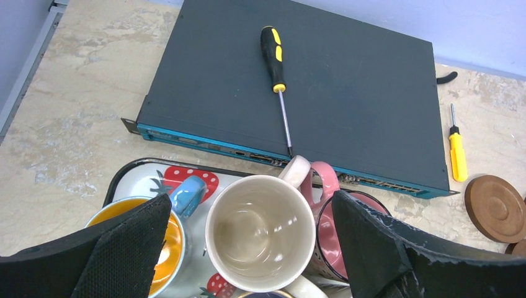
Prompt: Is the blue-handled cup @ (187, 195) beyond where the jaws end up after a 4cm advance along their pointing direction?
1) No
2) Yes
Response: 2

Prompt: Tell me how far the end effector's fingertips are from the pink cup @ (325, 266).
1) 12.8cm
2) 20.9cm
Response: 1

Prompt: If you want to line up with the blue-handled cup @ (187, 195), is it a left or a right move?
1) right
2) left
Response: 2

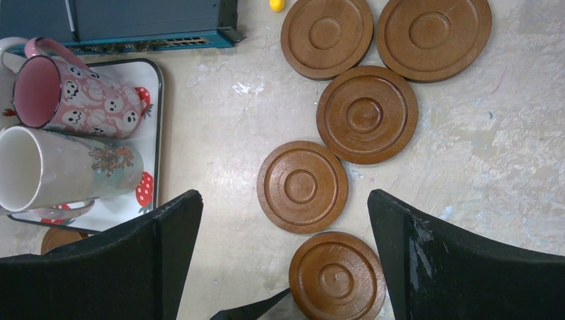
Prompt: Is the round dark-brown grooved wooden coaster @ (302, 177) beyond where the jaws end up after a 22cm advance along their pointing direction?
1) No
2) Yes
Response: 1

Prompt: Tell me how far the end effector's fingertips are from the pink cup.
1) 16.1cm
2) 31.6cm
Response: 2

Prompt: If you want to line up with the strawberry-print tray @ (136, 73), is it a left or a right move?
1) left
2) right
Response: 1

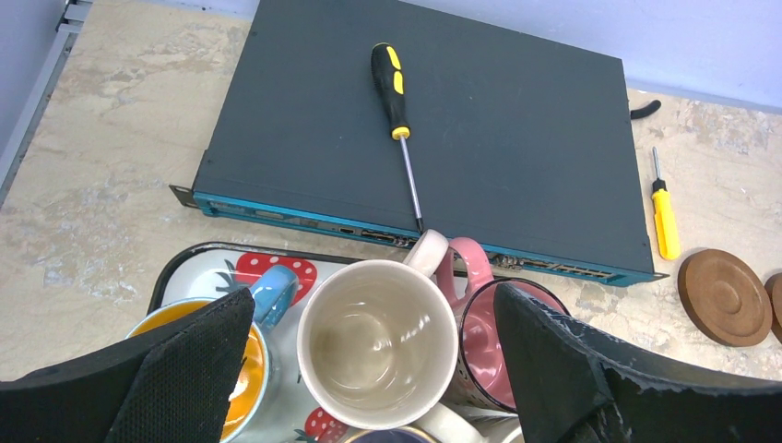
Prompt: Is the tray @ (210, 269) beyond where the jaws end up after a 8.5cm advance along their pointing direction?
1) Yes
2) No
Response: 1

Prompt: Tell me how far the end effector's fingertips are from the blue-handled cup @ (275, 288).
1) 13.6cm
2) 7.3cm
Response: 1

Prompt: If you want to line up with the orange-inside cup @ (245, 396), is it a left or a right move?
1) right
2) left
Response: 2

